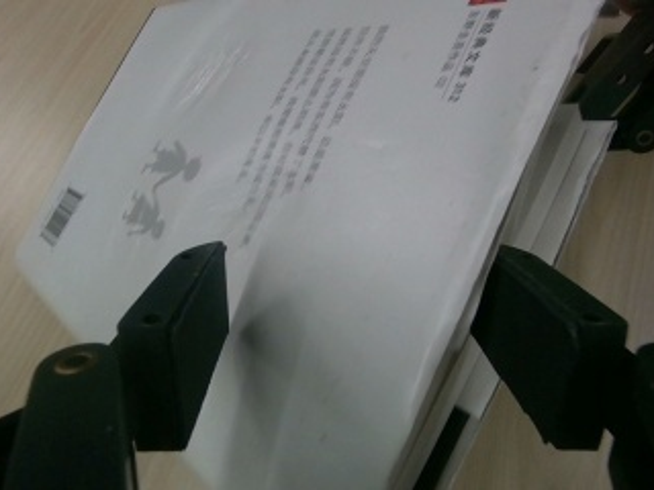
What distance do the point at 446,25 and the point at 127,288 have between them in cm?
14.0

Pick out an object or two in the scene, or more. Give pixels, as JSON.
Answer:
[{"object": "book", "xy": [336, 131]}]

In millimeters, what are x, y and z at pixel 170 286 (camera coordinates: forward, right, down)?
(82, -29, 8)

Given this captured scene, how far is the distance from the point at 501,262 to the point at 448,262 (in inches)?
0.45

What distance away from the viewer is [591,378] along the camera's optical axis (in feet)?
0.224

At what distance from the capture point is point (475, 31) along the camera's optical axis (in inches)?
5.08

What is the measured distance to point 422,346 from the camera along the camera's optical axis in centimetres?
8.6

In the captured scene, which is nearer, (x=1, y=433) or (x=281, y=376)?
(x=1, y=433)

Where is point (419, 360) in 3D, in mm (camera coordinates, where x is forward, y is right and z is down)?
(86, 18, 22)

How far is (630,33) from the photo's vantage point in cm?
14.3

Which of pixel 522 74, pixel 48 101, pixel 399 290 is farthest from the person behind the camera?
pixel 48 101

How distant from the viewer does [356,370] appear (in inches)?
3.68

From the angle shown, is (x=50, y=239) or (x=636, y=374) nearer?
(x=636, y=374)

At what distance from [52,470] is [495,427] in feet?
0.587

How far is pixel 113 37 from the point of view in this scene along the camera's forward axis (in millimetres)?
317

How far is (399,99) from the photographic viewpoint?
12.8cm

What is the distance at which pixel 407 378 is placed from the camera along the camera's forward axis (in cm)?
8.7

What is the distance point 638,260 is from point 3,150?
0.372 metres
